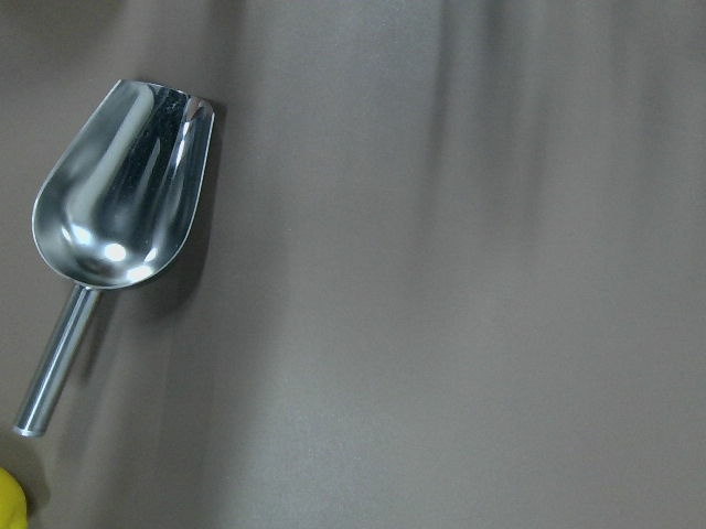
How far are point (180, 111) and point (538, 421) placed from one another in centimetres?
33.2

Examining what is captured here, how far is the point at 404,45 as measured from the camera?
1.201ft

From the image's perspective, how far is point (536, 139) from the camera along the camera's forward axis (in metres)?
0.365

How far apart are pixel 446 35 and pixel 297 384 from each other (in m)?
0.271

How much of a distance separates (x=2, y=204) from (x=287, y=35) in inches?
9.31

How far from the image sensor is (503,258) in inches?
14.32

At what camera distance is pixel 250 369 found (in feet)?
1.189

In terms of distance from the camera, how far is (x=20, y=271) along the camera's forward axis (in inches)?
14.27

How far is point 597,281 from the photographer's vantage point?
1.194 ft

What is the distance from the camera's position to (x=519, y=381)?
0.363m

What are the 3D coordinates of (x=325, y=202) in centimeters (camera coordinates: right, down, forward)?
(-2.0, -4.3, 36.4)

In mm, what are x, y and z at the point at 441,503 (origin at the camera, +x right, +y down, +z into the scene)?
(62, 170, 361)

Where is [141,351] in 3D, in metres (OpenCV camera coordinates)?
(-0.151, 0.063, 0.362)

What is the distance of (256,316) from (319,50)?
19.6cm

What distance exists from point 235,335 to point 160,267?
0.237 ft

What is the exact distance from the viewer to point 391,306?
1.192ft

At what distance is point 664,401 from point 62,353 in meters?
0.405

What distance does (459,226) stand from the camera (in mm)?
364
